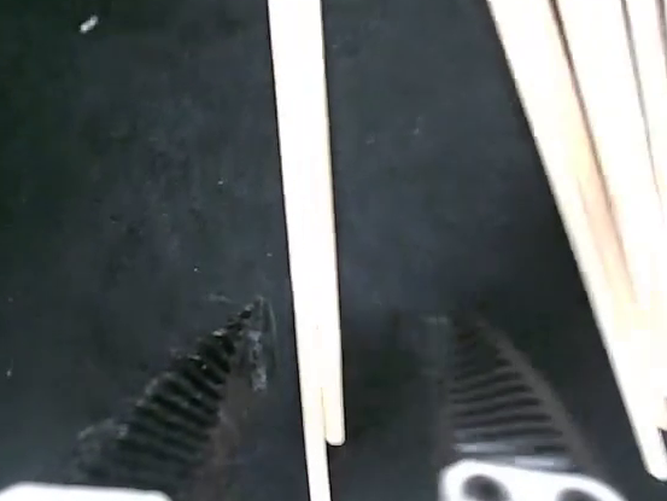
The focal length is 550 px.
**Question:** Estimate the distance from the camera to the chopstick @ (x=302, y=179).
**Answer:** 0.130m or so.

**Question:** does pixel (x=16, y=152) sit closer to the lens than pixel (x=198, y=337) does
Write 1 for yes and 0 for no.
**Answer:** 1

**Question:** Pixel (x=185, y=302) is how far from the camera?
**Answer:** 0.140m from the camera.

